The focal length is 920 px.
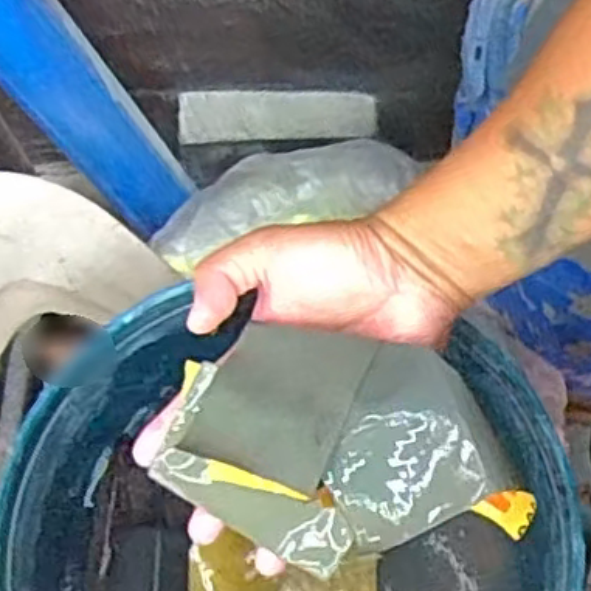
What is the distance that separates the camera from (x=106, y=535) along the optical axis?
1.886 ft

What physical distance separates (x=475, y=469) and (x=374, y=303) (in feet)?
0.350

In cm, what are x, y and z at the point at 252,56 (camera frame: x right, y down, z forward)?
(-5.4, -30.5, 122.3)

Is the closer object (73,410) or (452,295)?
(452,295)

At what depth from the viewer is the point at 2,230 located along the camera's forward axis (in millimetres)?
546

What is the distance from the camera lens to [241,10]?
1.145 m

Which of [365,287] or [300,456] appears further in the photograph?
[365,287]

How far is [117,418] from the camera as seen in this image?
0.587 metres

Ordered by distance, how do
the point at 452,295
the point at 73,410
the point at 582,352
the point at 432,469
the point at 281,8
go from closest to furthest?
the point at 432,469 → the point at 452,295 → the point at 73,410 → the point at 582,352 → the point at 281,8

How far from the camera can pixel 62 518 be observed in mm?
572

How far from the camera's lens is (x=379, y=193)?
1.137 metres

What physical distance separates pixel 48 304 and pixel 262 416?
246mm

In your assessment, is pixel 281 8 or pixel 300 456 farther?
pixel 281 8

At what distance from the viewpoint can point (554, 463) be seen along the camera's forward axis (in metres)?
0.484

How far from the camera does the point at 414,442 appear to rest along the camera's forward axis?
1.319 ft

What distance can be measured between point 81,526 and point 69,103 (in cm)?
68.2

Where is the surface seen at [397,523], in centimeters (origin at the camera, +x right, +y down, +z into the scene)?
(4.5, 9.9, 39.4)

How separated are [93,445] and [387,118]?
0.826m

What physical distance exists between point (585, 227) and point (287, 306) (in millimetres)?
149

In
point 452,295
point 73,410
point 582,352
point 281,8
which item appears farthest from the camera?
point 281,8

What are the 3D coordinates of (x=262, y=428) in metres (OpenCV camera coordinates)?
(-0.014, 0.061, 0.420)

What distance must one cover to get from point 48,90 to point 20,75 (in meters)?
0.036

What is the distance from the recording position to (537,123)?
0.407 meters
